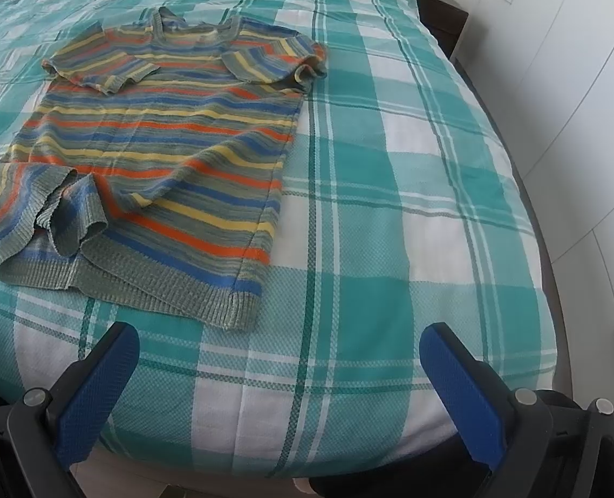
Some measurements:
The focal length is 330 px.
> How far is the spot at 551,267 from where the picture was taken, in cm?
96.5 cm or so.
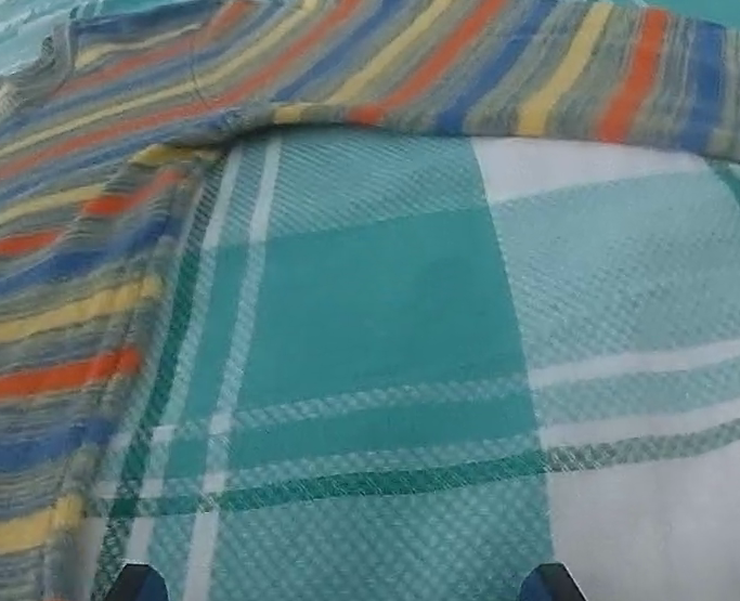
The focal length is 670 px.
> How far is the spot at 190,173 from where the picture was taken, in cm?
25.0 cm or so.
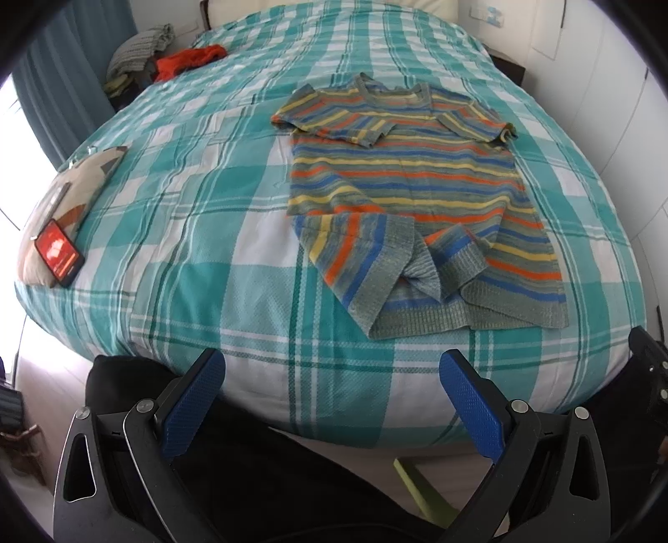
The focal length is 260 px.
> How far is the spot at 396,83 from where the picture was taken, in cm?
44.8 cm or so.
